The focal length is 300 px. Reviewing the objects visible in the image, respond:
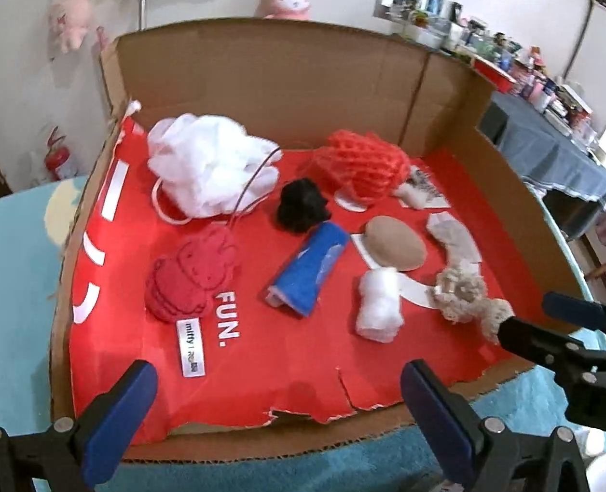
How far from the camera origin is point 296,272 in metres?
0.185

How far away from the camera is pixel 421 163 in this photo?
33.5cm

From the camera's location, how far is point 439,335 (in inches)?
7.78

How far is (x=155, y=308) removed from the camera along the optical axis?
0.154 meters

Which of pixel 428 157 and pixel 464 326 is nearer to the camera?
pixel 464 326

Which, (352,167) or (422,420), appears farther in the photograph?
(352,167)

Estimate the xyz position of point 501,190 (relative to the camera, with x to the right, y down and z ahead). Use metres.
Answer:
(0.205, -0.063, 0.254)

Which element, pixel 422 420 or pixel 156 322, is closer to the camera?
pixel 422 420

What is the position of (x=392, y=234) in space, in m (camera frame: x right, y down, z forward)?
(0.073, -0.011, 0.235)

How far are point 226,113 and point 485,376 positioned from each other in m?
0.301

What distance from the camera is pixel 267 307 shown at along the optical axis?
0.189 metres

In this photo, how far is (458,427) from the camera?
6.3cm

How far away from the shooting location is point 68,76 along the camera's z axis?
0.733 meters

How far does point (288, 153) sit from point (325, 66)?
101 mm

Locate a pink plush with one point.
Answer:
(285, 1)

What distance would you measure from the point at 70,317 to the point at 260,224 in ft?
0.511

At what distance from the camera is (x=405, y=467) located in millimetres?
140

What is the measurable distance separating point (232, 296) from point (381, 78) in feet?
0.795
